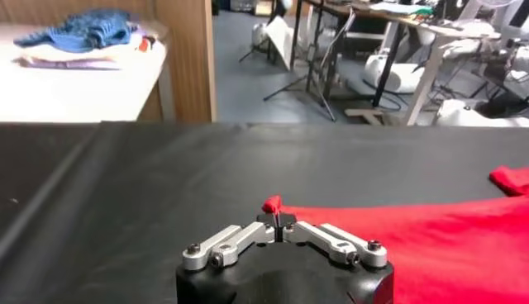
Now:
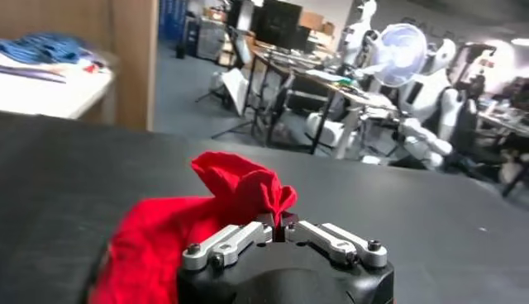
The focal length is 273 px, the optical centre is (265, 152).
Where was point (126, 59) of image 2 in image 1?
[175, 26]
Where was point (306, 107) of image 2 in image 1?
[359, 50]
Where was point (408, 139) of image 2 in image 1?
[514, 75]
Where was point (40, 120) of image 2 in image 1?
[106, 128]
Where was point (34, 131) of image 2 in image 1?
[104, 147]
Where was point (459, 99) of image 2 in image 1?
out of view
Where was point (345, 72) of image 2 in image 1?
[413, 0]
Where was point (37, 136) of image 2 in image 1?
[109, 154]
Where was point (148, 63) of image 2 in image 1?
[204, 27]
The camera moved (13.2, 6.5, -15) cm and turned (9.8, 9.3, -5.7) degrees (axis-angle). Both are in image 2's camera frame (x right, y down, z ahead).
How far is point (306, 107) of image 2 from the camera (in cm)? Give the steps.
In image 1: (359, 50)
Lens distortion: small
Corrected for the turn = (359, 50) rotated by (-9.8, -9.3, 5.7) degrees = (315, 110)
Shift in x = 315 - 306 = 9 px, too small to triangulate
Estimated depth ≈ 406.0 cm
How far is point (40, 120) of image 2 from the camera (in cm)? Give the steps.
In image 1: (106, 128)
Lens distortion: small
Corrected for the turn = (106, 128) rotated by (-9.8, -9.3, 5.7) degrees = (42, 155)
Shift in y = 155 - 120 = 35 px
Pixels from centre = 155 - 152 = 3 px
Depth = (focal length × move down - pixels from centre × move ahead) / shift = (273 × 6.5 - 3 × (-15)) / 35 = (1774.5 - (-45)) / 35 = 1819.5 / 35 = 52.0 cm
